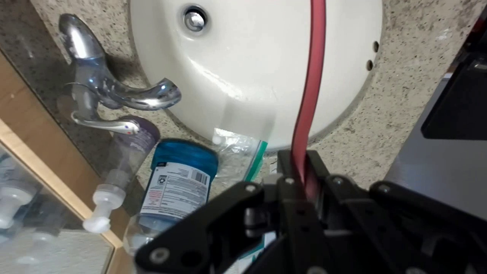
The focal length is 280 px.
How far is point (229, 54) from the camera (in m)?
0.524
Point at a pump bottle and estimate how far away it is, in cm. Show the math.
Position in the image: (127, 152)
Endpoints: (105, 230), (142, 117)
Apparent span = √((142 − 105)² + (230 − 117)²) = 119 px
Physical span ≈ 19.6 cm
Depth = focal length × physical span / apparent span = 280 × 19.6 / 119 = 46.1 cm
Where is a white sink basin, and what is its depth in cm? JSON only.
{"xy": [247, 50], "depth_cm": 51.2}
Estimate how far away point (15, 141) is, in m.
0.339
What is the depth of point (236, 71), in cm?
54.7
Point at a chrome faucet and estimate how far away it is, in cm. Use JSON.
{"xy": [97, 82], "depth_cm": 37.4}
